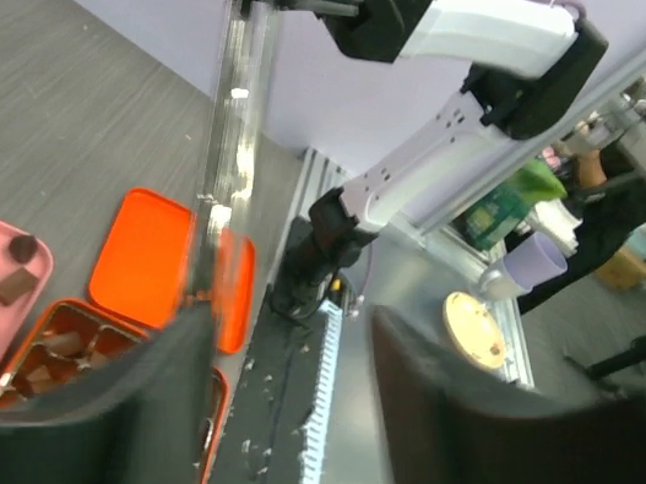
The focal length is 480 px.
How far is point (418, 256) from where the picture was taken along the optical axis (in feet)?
3.14

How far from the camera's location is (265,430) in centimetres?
52.9

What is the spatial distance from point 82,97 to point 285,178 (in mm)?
335

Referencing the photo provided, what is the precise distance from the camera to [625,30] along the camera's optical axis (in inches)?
28.65

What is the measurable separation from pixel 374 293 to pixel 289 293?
18.9cm

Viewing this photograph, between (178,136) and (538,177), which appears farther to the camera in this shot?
(538,177)

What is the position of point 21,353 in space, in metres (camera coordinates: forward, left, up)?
(0.370, 0.241, -0.089)

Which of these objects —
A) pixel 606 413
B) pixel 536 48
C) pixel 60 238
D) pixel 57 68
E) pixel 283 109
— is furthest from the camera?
pixel 283 109

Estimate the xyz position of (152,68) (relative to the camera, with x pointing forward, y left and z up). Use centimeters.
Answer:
(77.6, 27.9, 28.5)

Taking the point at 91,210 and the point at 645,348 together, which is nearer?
the point at 91,210

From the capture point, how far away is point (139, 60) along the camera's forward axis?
76.5 cm

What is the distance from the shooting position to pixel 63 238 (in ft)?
1.66

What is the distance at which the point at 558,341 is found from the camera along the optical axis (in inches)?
115.82

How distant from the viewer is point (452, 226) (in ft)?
3.62

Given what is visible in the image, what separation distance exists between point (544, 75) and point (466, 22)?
0.13 metres

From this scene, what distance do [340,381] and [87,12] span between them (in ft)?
2.27

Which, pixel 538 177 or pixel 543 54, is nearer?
pixel 543 54

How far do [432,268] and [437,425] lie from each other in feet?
2.96

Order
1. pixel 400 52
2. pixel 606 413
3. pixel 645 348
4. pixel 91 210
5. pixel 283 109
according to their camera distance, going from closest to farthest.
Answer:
pixel 606 413, pixel 400 52, pixel 91 210, pixel 283 109, pixel 645 348

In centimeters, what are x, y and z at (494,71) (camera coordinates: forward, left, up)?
(48.8, -17.1, 17.0)

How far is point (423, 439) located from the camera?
8.9 centimetres

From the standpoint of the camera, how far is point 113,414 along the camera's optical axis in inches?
2.60

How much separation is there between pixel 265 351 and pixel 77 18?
58.9 cm
